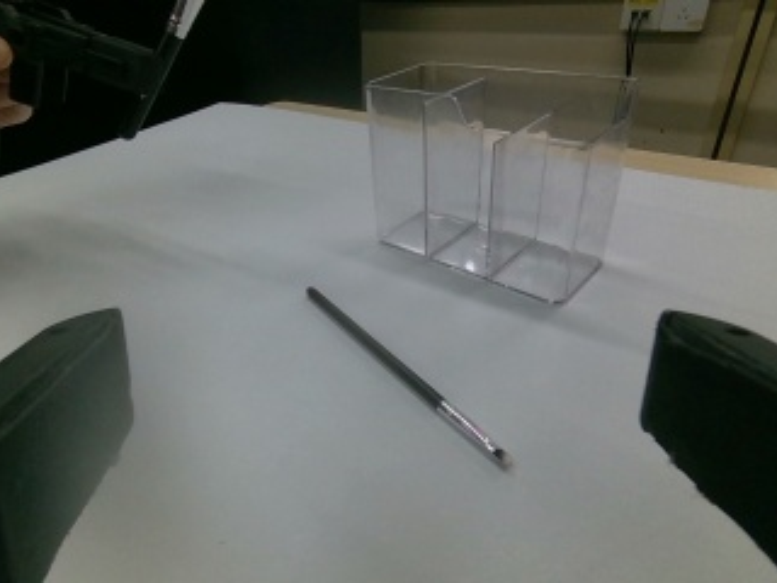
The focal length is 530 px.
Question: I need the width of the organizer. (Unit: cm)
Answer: approximately 12.9 centimeters

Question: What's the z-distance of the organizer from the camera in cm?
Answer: approximately 24.2 centimeters

